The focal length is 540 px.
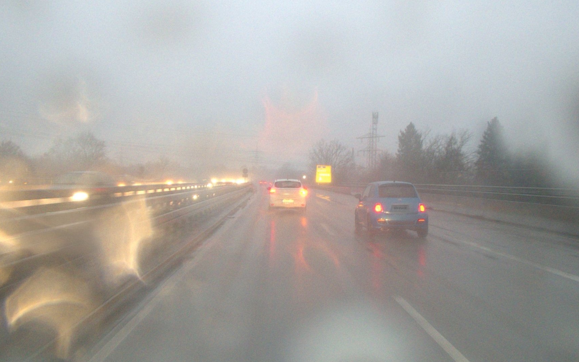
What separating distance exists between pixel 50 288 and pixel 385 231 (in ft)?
29.1

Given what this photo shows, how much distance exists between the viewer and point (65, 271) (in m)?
6.06

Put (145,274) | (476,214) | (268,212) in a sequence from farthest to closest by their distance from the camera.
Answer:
1. (268,212)
2. (476,214)
3. (145,274)

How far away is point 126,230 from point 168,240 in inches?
92.9

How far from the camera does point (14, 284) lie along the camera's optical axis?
5022 millimetres

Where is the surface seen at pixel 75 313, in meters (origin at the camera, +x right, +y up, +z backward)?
(-2.23, -1.31, -5.64)

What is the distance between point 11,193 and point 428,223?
9539 millimetres

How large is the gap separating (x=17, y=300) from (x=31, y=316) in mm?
676

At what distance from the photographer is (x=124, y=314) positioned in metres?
6.26

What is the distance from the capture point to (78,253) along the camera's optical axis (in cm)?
684

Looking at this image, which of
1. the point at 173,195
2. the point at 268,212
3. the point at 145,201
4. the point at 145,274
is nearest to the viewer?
the point at 145,274

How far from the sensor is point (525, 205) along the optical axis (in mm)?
20226

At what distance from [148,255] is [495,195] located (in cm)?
2152

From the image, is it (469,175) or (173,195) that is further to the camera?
(173,195)

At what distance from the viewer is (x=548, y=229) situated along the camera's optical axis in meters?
17.2

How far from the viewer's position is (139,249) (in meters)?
10.7

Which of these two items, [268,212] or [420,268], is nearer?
[420,268]

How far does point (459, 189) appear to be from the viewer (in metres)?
13.8

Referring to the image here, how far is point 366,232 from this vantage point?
13.8m

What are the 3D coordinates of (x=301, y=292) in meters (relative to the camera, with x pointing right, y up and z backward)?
(0.16, -1.44, -7.36)

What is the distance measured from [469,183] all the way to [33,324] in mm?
10929

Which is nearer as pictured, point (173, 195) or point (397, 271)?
point (397, 271)

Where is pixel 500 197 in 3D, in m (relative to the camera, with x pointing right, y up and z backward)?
(10.22, -0.78, -26.29)
